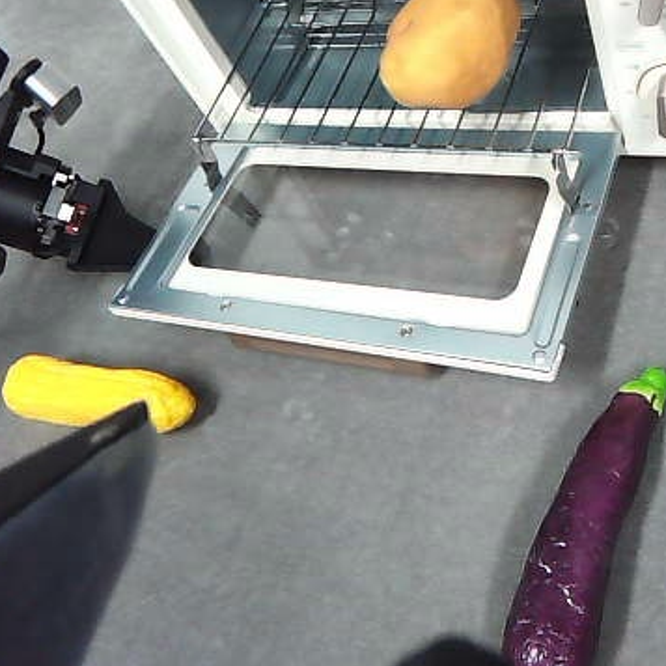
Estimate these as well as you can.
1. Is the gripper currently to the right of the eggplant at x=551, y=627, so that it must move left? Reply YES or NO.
NO
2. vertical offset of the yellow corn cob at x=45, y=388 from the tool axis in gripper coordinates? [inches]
Down by 7.3 in
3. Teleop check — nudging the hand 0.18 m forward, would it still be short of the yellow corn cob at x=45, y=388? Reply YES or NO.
YES
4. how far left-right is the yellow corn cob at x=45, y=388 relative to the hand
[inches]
Left by 9.4 in
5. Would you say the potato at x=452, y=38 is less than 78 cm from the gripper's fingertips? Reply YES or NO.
YES
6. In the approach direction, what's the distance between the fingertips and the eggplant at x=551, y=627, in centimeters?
Around 15.0 cm
